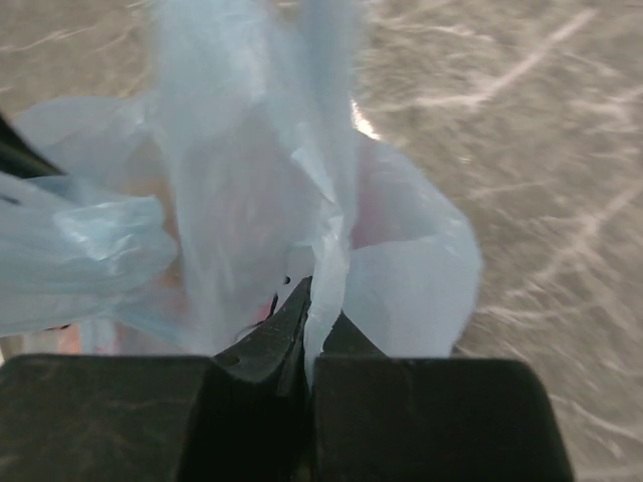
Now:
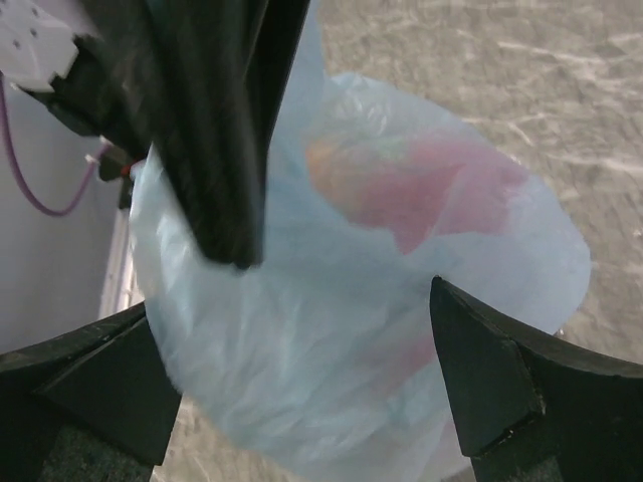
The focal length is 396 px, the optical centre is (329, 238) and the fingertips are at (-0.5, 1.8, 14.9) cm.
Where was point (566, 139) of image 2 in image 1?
[378, 88]
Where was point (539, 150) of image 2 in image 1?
[358, 106]
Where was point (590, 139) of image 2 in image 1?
[398, 82]
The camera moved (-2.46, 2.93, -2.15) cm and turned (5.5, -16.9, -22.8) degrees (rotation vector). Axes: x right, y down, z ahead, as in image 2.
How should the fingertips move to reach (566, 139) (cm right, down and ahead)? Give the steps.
In image 1: (378, 88)
Lens distortion: small
Corrected for the turn = (378, 88) rotated by (-5.5, 16.9, 22.8) degrees = (552, 173)
Shift in y = 173 − 139 = 34 px
Pixels from centre = 173 − 238 = -65 px
Depth = (focal length × move down − pixels from centre × move ahead) / shift = (396 × 2.93 − (-65) × (-2.15)) / 34 = (1160.28 − 139.75) / 34 = 1020.53 / 34 = 30.0 cm
Right of the camera ≈ 18.2 cm
Down from the camera ≈ -7.7 cm
Offset = (right, down, depth) − fingertips = (18.2, -7.7, 30.0) − (-0.5, 1.8, 14.9) = (18.7, -9.5, 15.1) cm
Would closing now pinch that exact spot? no
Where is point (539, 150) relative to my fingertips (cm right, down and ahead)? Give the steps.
In image 1: (358, 106)
Lens distortion: small
Corrected for the turn = (358, 106) rotated by (-5.5, 16.9, 22.8) degrees = (522, 184)
Shift in y = 184 − 150 = 34 px
Pixels from centre = 184 − 238 = -54 px
Depth = (focal length × move down − pixels from centre × move ahead) / shift = (396 × 2.93 − (-54) × (-2.15)) / 34 = (1160.28 − 116.1) / 34 = 1044.18 / 34 = 30.7 cm
Right of the camera ≈ 16.5 cm
Down from the camera ≈ -6.9 cm
Offset = (right, down, depth) − fingertips = (16.5, -6.9, 30.7) − (-0.5, 1.8, 14.9) = (17.0, -8.7, 15.8) cm
Would closing now pinch that exact spot? no
